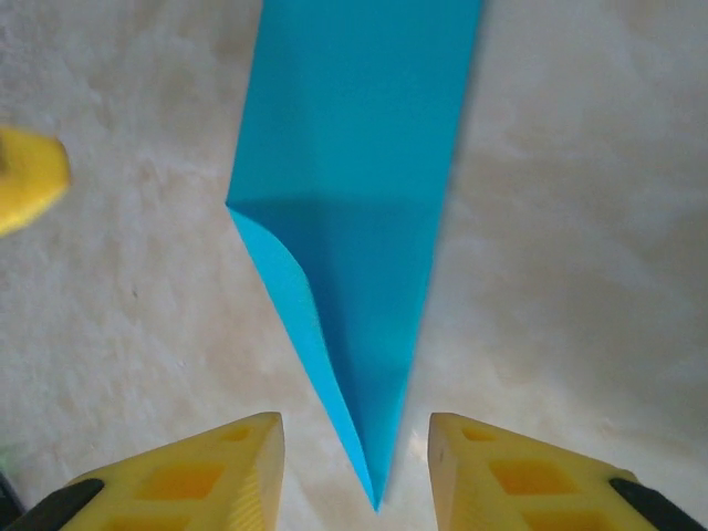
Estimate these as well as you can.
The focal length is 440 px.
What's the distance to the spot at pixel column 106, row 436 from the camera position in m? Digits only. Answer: 0.262
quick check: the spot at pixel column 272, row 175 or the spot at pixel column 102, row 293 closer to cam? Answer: spot at pixel column 272, row 175
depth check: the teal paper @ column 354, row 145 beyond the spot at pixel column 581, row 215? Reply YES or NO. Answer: YES.
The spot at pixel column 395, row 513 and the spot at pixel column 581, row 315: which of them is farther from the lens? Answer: spot at pixel column 395, row 513
